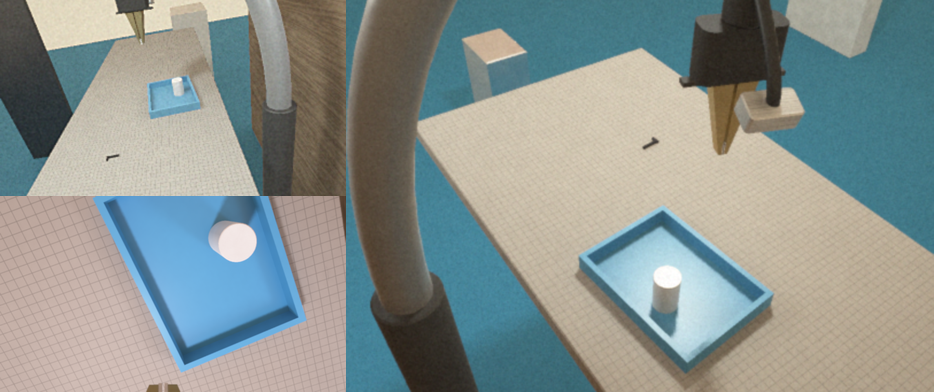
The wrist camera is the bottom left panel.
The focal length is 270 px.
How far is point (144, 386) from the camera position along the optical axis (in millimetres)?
351

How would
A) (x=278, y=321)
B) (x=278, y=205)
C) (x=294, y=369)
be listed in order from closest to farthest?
(x=278, y=205) < (x=278, y=321) < (x=294, y=369)

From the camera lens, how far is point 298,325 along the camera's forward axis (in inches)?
13.24

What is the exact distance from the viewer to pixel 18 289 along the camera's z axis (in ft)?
0.998

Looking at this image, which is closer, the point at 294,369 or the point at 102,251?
the point at 102,251

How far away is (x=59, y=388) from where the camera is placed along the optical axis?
13.59 inches

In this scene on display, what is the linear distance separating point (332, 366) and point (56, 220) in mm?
384

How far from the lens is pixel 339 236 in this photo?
306 millimetres

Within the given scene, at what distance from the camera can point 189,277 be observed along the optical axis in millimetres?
307

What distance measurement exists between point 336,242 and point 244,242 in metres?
0.137

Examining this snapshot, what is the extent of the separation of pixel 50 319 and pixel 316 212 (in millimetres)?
325

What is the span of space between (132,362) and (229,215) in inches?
8.28

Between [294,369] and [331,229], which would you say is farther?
[294,369]

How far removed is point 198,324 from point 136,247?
11.6 cm

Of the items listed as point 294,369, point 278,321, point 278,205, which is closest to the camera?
point 278,205

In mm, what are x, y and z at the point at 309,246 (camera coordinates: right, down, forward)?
(156, -54, 307)

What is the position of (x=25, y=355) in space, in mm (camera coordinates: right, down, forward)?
(-181, 75, 329)

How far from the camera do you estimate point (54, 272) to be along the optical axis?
0.986 ft

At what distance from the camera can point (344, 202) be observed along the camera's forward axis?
2.682 feet

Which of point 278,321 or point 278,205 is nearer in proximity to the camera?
point 278,205

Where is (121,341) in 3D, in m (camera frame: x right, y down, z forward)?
(-0.063, 0.058, 0.330)

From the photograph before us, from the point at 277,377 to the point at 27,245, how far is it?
0.344 m

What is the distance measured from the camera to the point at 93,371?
0.340 metres
